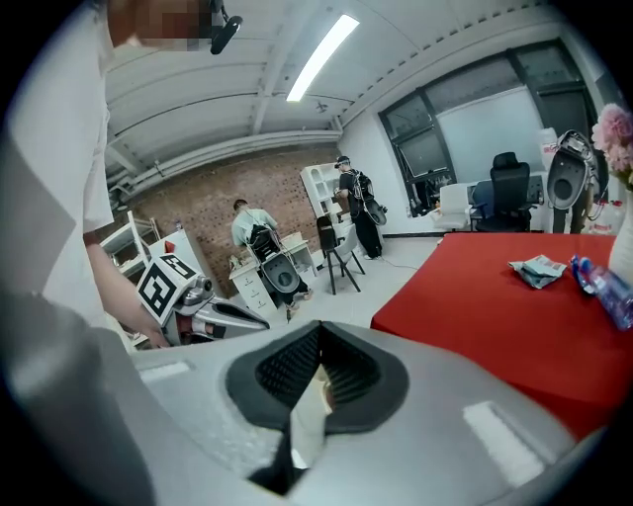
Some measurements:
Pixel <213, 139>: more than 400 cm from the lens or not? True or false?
false

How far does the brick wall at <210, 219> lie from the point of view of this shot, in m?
2.056

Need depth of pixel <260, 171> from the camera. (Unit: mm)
2398

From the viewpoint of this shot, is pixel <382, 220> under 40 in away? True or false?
false

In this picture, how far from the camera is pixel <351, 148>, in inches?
115.4

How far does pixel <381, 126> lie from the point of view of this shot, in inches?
91.7

